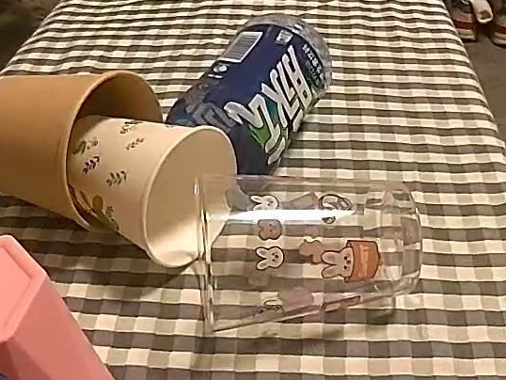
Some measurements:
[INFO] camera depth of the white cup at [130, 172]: 27 cm
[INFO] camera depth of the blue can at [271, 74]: 32 cm
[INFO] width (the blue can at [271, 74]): 6 cm
